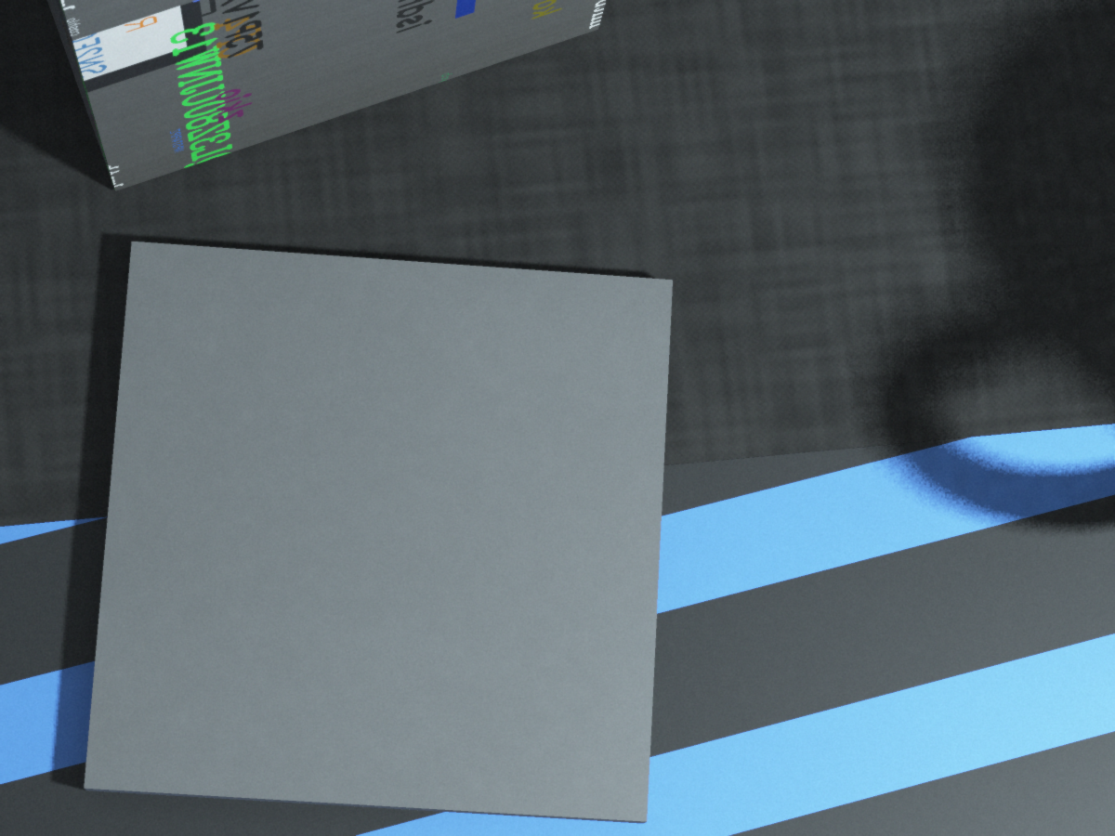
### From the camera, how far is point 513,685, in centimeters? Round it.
around 50 cm

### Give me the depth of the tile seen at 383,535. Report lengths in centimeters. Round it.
around 50 cm

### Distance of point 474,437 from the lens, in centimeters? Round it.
around 51 cm

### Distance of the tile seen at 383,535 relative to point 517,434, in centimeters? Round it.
around 3 cm

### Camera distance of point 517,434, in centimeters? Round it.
around 51 cm

